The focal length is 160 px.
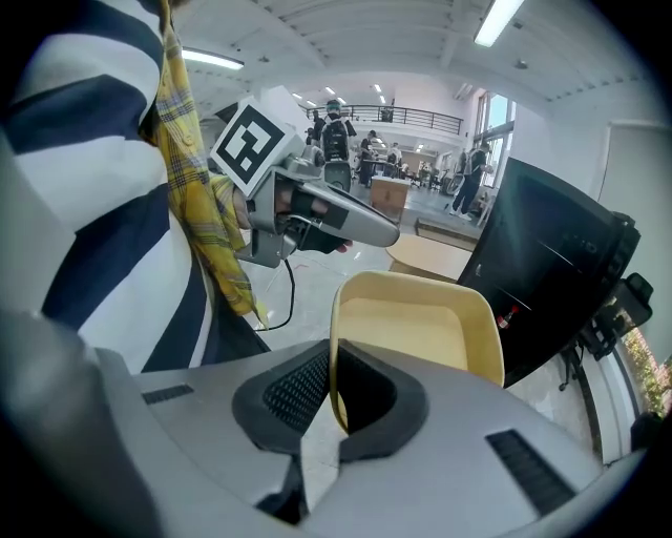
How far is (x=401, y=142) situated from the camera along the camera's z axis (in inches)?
109.69

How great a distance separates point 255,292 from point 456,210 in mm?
3133

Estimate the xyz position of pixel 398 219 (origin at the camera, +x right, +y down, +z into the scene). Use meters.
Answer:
(0.826, -0.636, 1.976)

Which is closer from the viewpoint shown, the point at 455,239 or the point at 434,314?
the point at 434,314

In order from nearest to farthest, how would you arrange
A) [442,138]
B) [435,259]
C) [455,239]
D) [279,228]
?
[279,228]
[435,259]
[455,239]
[442,138]

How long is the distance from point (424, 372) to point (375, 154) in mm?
3747

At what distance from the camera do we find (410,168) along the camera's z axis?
9.563 ft

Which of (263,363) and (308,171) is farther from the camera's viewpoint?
(308,171)

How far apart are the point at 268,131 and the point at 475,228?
2805 millimetres

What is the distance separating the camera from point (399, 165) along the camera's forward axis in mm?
2927

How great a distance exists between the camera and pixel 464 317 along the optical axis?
14.6 centimetres

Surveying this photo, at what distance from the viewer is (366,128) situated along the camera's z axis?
2.80 m

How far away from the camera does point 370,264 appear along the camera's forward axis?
1345mm

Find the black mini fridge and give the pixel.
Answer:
[546, 285]

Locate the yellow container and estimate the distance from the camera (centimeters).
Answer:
(404, 331), 14.3 centimeters

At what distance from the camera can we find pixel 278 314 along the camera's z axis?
0.91m

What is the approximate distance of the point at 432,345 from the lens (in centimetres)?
13.9

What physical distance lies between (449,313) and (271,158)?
22.9 cm

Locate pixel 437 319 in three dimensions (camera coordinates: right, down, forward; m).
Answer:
(0.108, 0.057, 0.149)
